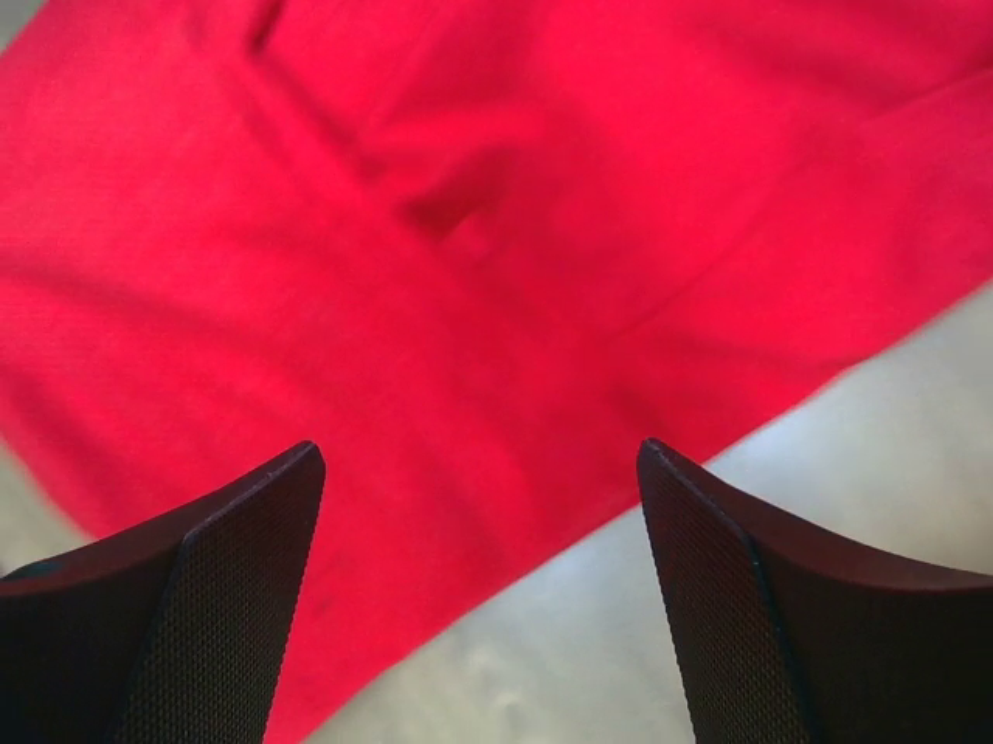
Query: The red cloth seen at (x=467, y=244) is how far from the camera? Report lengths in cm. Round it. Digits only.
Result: 21
